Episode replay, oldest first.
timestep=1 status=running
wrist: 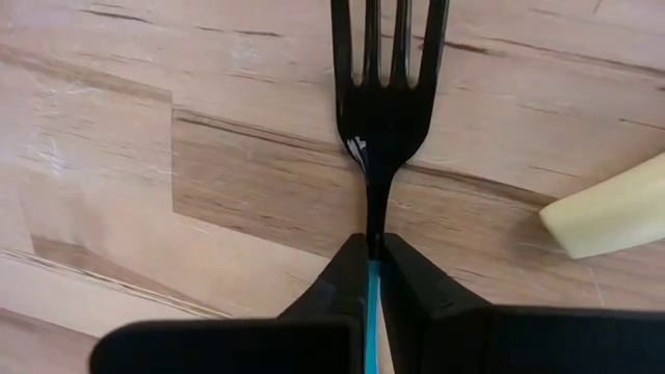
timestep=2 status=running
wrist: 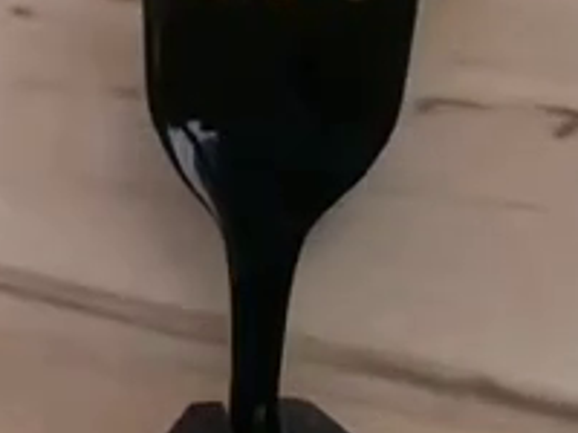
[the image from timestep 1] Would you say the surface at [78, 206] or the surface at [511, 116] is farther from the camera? surface at [78, 206]
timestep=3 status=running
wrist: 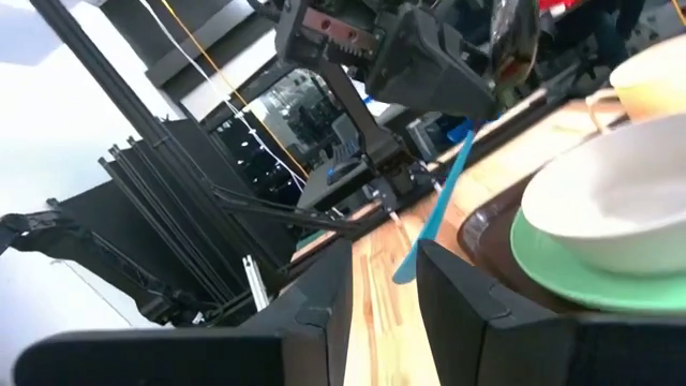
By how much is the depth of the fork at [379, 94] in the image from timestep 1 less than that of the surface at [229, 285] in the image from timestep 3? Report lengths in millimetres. 2694
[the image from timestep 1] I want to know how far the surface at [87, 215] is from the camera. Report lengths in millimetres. 125
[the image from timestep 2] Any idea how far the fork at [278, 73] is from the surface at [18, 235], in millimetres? 41
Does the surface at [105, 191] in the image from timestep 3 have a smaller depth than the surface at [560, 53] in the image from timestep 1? no
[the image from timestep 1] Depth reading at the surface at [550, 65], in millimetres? 83
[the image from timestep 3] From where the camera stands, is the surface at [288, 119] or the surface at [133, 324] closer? surface at [133, 324]
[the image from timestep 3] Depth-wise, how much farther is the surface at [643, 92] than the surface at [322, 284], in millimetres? 297
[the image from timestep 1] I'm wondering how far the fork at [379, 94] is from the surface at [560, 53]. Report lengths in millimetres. 45
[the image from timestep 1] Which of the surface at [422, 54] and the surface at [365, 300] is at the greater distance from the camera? surface at [422, 54]
